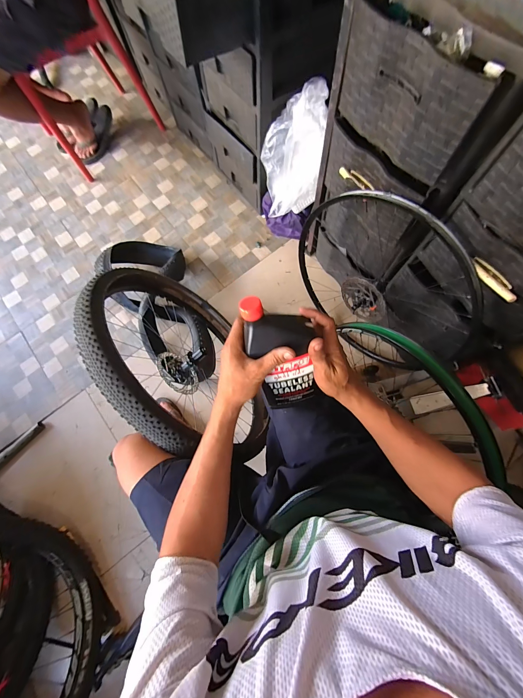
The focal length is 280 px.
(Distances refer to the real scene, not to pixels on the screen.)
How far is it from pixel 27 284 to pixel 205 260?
0.81 m

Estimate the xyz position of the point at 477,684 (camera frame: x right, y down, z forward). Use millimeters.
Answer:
(118, 183, 154)

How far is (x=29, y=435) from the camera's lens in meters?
1.12

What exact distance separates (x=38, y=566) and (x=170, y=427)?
858 millimetres

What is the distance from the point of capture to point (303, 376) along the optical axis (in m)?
0.47

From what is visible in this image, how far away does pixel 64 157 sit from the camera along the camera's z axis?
4.827 ft

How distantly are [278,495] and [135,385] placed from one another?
343 millimetres

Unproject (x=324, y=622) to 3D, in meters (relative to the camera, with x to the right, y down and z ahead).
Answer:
(0.051, 0.221, 0.230)

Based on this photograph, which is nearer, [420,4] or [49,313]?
[420,4]

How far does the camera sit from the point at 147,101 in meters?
1.37

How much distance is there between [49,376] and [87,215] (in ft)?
2.58

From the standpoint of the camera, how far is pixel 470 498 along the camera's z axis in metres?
0.36

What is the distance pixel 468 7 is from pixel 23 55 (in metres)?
1.39

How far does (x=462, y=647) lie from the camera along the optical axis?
0.17 metres

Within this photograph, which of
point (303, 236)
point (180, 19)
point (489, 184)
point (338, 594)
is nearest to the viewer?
point (338, 594)

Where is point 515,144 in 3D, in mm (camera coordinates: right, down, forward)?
(409, -330, 449)

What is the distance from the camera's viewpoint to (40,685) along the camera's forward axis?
37.04 inches

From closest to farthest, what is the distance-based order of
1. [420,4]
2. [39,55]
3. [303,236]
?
[420,4] → [303,236] → [39,55]

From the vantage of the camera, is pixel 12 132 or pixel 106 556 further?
pixel 12 132

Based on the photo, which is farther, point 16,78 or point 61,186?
point 61,186

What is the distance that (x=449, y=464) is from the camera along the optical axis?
38.9 centimetres

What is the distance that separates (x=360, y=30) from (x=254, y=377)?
63.8cm

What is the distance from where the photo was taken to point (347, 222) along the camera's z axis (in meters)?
0.91
